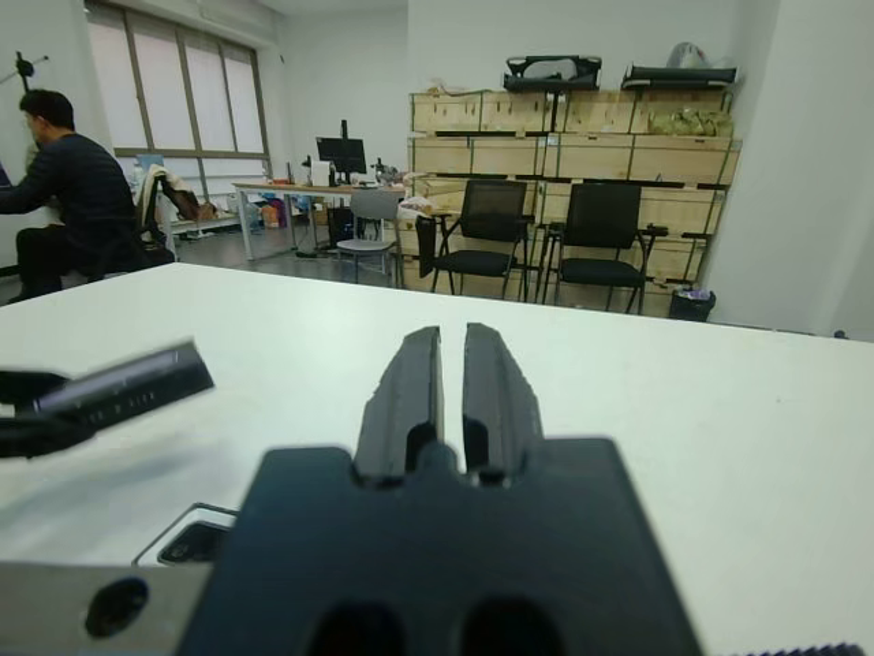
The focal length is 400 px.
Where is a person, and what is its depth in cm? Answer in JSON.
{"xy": [62, 185], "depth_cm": 173.0}
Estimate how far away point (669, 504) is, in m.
0.296
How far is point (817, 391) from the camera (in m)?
0.463
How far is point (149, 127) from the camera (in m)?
3.982
